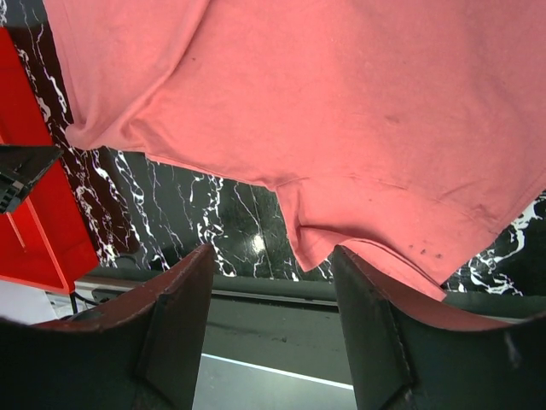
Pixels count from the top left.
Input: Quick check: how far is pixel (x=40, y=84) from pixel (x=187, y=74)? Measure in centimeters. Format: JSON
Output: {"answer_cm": 29.2}
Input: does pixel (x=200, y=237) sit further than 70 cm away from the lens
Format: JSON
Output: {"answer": false}
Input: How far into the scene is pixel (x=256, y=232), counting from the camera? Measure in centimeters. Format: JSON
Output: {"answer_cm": 43.3}
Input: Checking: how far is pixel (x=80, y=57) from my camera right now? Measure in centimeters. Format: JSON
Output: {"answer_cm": 44.1}
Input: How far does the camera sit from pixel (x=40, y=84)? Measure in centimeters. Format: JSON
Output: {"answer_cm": 50.9}
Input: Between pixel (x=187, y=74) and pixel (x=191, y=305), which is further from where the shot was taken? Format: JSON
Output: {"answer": "pixel (x=187, y=74)"}
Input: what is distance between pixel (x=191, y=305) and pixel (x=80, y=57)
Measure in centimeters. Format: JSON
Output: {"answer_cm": 46.8}
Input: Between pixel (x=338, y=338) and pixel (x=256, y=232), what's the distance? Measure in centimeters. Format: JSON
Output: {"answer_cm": 17.5}
